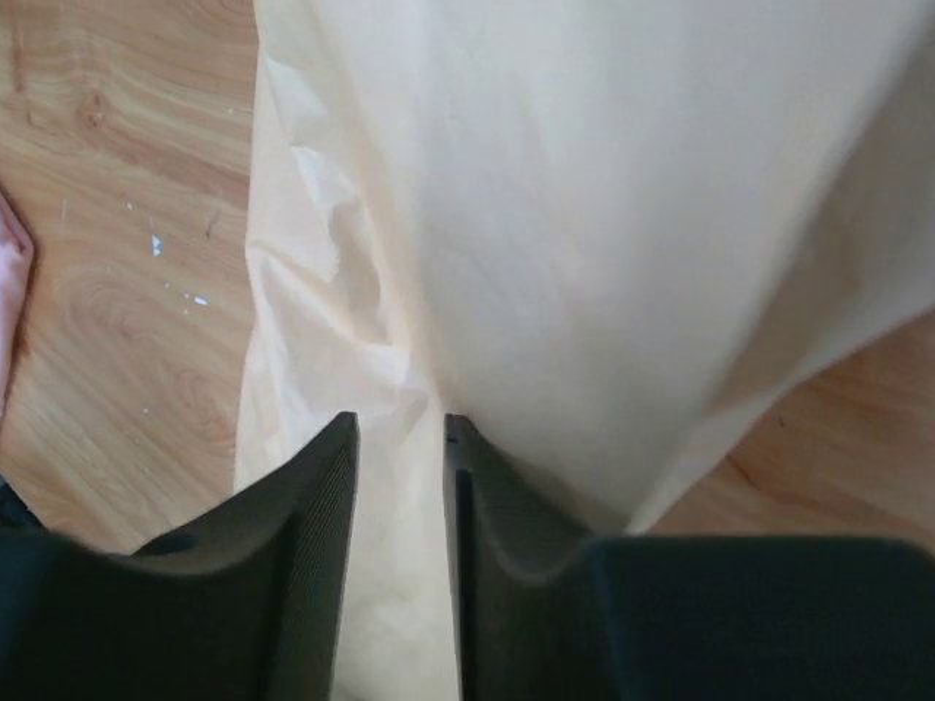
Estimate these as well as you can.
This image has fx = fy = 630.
Operator: Give the lateral move that would center the gripper on the paper at (x=607, y=205). Answer in centimeters. Answer in a sentence.
Robot: That's 4.9 centimetres to the right.
Operator: The paper at (x=607, y=205): how far in front of the fingers, along the direction the hand points, in centimeters? Tell me briefly.
Robot: 4.1 centimetres from the fingertips.
